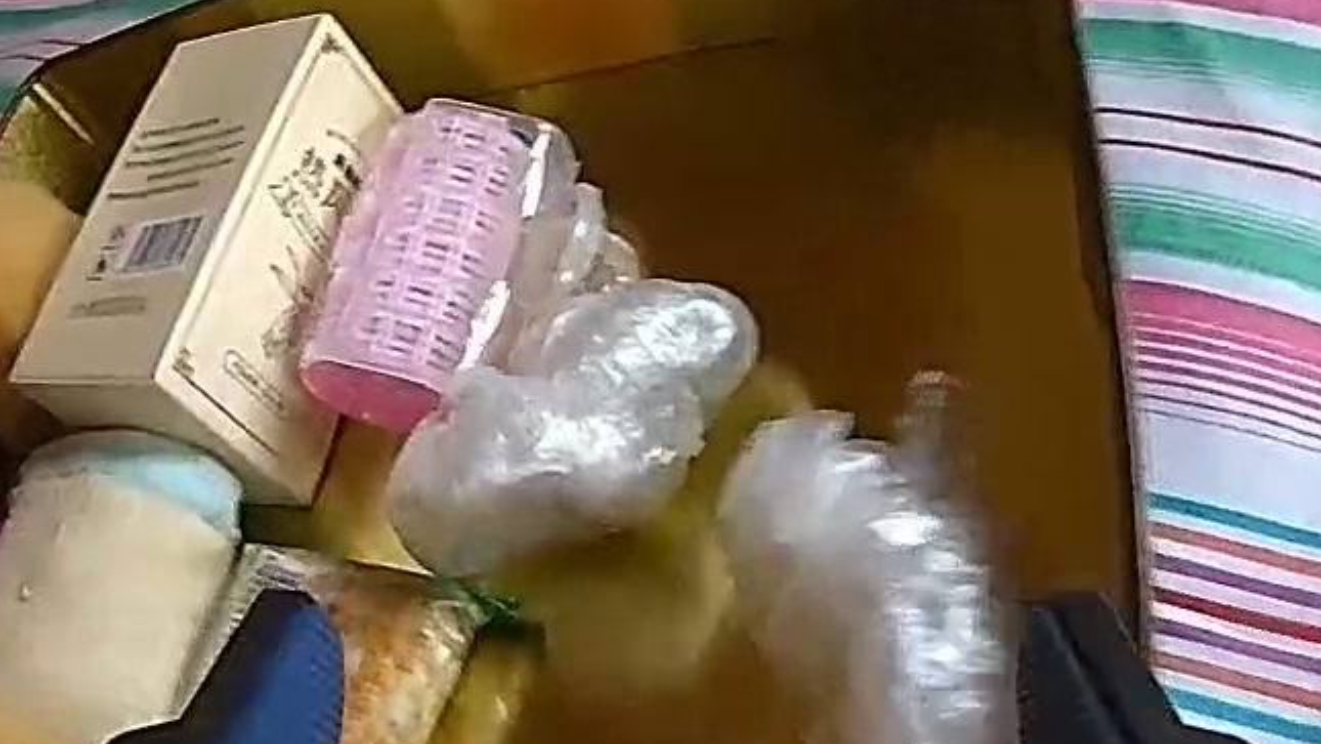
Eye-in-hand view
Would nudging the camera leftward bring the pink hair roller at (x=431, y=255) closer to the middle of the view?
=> yes
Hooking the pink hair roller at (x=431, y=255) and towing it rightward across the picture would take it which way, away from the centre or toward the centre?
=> toward the centre
